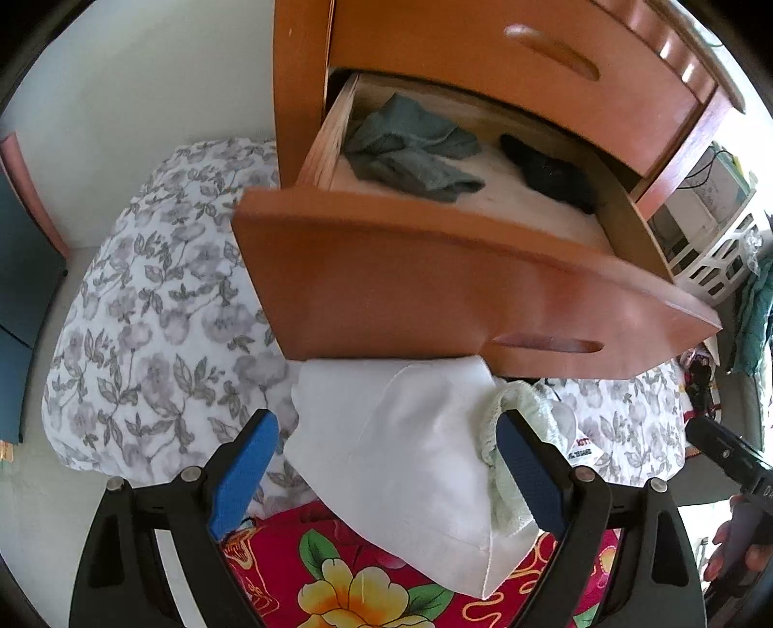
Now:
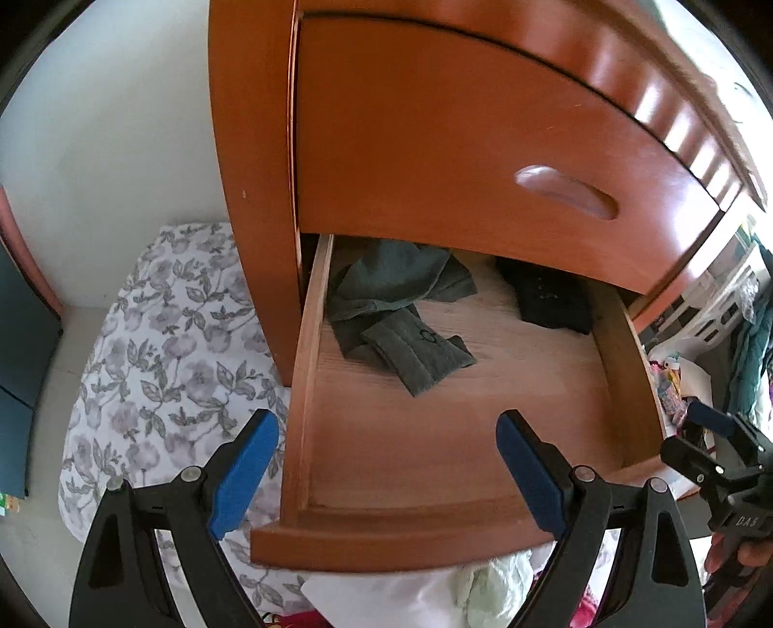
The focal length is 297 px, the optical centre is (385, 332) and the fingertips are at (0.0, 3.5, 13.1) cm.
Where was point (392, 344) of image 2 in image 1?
[406, 158]
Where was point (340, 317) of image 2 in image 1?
[357, 147]
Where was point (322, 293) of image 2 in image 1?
[344, 114]
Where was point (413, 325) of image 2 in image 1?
[425, 155]
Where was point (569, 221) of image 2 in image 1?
[558, 75]
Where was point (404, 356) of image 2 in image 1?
[416, 164]
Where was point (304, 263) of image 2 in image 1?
[328, 97]
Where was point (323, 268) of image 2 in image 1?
[346, 99]
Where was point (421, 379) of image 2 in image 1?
[433, 177]
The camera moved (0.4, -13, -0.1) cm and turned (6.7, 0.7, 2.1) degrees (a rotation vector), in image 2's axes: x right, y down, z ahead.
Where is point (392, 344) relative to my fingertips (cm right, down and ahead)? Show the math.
In image 1: (406, 158)
Lens distortion: too large to triangulate
Depth by eye ~ 23.7 cm
Right of the camera = (x - centre x) * depth / focal length = (392 - 385) * 23.7 / 297 = 0.6 cm
Down from the camera = (y - centre y) * depth / focal length = (344 - 332) * 23.7 / 297 = 1.0 cm
From the fingertips = (right, down, depth) - fingertips = (0.6, 1.0, 23.7) - (0.0, 3.5, 13.1) = (0.6, -2.5, 10.6) cm
Between the fingers? no
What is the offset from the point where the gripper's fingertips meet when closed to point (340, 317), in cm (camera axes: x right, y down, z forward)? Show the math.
In image 1: (357, 147)
Lens distortion: too large to triangulate
Depth by eye ~ 25.8 cm
Right of the camera = (x - centre x) * depth / focal length = (340 - 385) * 25.8 / 297 = -3.9 cm
Down from the camera = (y - centre y) * depth / focal length = (317 - 332) * 25.8 / 297 = -1.3 cm
From the fingertips = (right, down, depth) - fingertips = (-3.9, -1.3, 25.8) - (0.0, 3.5, 13.1) = (-3.9, -4.8, 12.7) cm
Between the fingers? no
